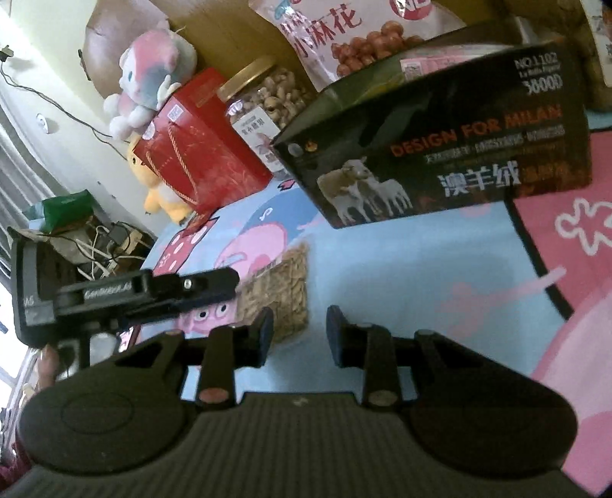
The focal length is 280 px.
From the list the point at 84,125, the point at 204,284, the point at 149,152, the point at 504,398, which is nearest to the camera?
the point at 504,398

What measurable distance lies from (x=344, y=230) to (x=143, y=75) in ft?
1.233

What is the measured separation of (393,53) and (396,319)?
244mm

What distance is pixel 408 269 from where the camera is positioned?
6.00 inches

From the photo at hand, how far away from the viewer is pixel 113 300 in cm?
14.3

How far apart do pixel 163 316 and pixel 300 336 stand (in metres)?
0.096

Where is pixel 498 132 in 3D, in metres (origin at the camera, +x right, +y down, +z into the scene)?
(0.098, -0.056, 0.106)

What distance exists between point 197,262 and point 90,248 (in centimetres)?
63.8

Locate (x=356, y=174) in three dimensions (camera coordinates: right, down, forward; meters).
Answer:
(0.036, -0.045, 0.172)

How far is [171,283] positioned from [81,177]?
33.00 inches

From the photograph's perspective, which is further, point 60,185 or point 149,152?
point 60,185

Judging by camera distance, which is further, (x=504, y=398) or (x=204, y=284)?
(x=204, y=284)

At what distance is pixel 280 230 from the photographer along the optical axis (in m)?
0.284

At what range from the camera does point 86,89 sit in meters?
0.551

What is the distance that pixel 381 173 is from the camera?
0.163 meters

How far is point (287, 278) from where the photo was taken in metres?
0.219

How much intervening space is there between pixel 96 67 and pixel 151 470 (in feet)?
2.634

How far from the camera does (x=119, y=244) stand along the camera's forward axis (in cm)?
72.7

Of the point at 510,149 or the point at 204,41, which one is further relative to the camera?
the point at 204,41

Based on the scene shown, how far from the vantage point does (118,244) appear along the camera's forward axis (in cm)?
72.7

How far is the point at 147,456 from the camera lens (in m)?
0.034

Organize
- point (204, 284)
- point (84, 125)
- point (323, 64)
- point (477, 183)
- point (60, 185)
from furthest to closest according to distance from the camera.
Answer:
point (60, 185) → point (84, 125) → point (323, 64) → point (204, 284) → point (477, 183)

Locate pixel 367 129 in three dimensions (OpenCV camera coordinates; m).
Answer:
(0.038, -0.064, 0.144)
